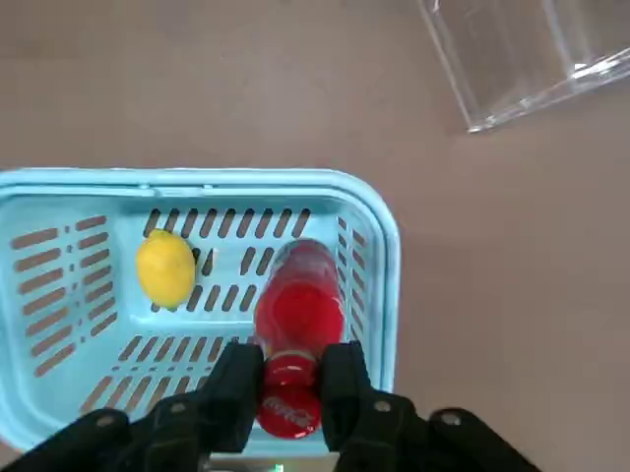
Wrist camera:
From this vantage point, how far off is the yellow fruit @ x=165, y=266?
In camera coordinates, the yellow fruit @ x=165, y=266 has a depth of 40 centimetres.
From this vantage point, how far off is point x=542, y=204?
In camera coordinates, point x=542, y=204 has a depth of 46 centimetres.
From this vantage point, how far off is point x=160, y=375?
In camera coordinates, point x=160, y=375 has a depth of 39 centimetres.
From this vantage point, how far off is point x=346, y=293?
In camera coordinates, point x=346, y=293 has a depth of 40 centimetres.
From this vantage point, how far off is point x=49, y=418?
In camera coordinates, point x=49, y=418 has a depth of 32 centimetres.
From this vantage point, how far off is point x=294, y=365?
In camera coordinates, point x=294, y=365 has a depth of 13 centimetres.
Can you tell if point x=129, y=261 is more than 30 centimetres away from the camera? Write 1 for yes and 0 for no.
1
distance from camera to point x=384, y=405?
The scene depth at point x=384, y=405 is 10 centimetres.
